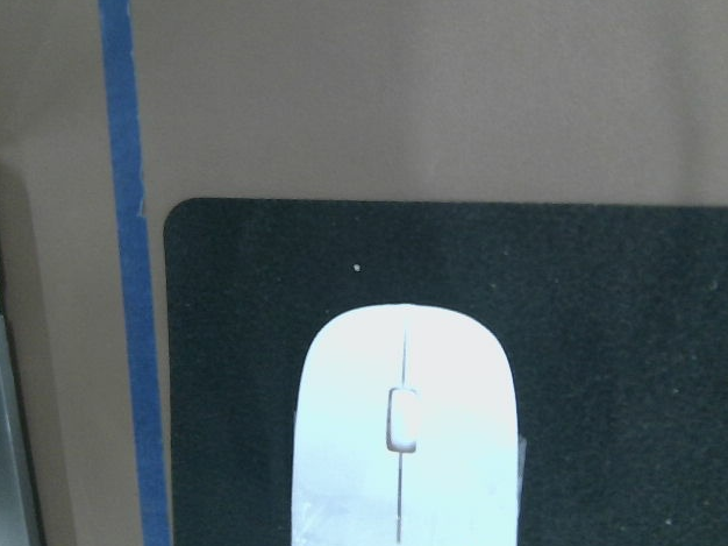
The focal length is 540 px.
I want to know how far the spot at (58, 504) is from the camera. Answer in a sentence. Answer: That's 18.4cm.
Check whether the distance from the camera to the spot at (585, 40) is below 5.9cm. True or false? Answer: false
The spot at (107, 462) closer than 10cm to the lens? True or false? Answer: false
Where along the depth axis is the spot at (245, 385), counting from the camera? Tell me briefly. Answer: Looks like 16.6cm.
